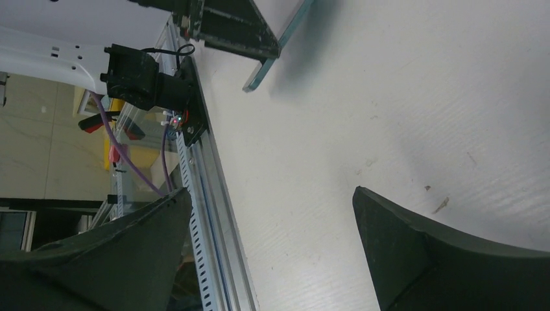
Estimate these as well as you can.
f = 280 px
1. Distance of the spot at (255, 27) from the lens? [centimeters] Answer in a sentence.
The range from the camera to the spot at (255, 27) is 26.4 cm.
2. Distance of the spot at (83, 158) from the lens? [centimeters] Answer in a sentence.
The range from the camera to the spot at (83, 158) is 250.4 cm.
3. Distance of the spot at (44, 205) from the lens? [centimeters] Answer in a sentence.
The range from the camera to the spot at (44, 205) is 217.1 cm.
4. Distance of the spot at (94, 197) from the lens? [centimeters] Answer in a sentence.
The range from the camera to the spot at (94, 197) is 239.9 cm.
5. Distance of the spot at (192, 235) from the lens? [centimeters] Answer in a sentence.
The range from the camera to the spot at (192, 235) is 46.4 cm.
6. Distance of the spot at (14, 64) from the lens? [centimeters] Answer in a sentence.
The range from the camera to the spot at (14, 64) is 38.3 cm.
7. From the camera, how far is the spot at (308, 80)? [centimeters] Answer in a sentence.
The distance between the camera and the spot at (308, 80) comes out to 32.2 cm.
